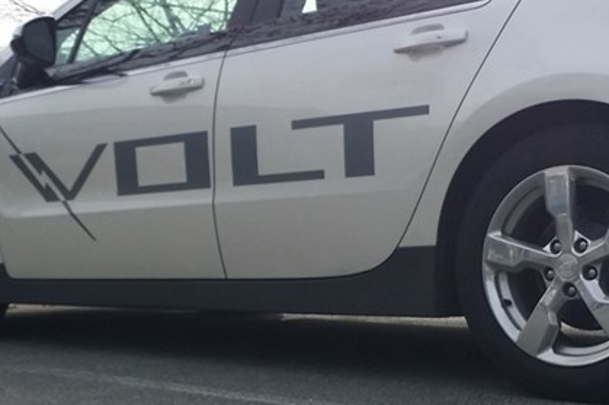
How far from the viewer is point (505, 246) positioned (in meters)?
4.37

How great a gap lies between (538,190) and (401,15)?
0.82m

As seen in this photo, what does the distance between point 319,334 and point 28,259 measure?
1.44 metres

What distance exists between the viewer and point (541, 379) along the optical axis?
171 inches

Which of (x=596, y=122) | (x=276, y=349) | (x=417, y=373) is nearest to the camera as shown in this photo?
(x=596, y=122)

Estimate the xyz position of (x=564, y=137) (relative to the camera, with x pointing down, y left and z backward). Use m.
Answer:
(-0.19, -0.78, -4.28)

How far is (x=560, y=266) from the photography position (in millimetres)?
4268

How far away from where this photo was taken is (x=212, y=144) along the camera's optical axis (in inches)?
205

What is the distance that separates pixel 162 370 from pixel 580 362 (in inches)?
68.0

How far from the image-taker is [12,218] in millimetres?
6000

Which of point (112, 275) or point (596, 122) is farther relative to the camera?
point (112, 275)

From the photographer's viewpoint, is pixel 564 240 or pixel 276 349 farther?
pixel 276 349

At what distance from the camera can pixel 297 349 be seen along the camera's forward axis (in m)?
6.01

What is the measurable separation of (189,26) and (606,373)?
221 cm

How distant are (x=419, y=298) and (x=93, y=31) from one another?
2077 millimetres

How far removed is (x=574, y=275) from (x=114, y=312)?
3.93m

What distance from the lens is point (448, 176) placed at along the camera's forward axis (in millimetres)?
4553

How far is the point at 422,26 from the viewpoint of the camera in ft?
15.2

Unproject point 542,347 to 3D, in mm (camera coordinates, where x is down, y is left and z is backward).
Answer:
(447, -729, -4347)

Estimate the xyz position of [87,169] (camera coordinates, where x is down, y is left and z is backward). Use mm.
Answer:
(-137, 885, -5699)

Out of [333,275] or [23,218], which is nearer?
[333,275]

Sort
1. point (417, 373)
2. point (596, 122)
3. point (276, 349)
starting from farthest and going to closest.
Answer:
point (276, 349) > point (417, 373) > point (596, 122)

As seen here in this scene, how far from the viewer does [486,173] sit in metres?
4.47
